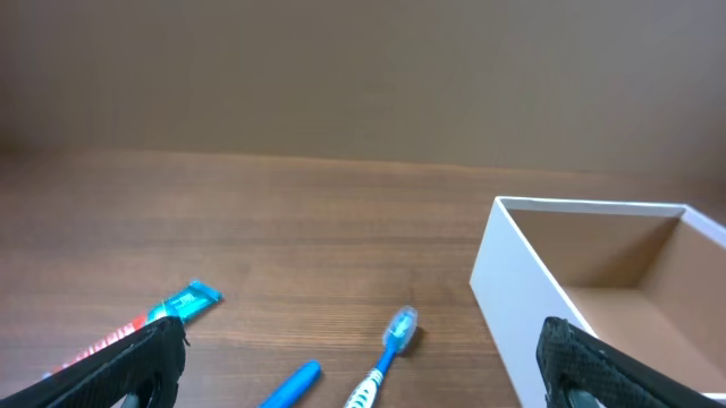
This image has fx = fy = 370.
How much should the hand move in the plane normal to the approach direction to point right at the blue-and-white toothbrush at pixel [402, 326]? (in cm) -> Right: 3.1 cm and down: 14.4 cm
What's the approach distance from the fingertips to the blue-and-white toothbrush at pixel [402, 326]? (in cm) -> 15.0 cm
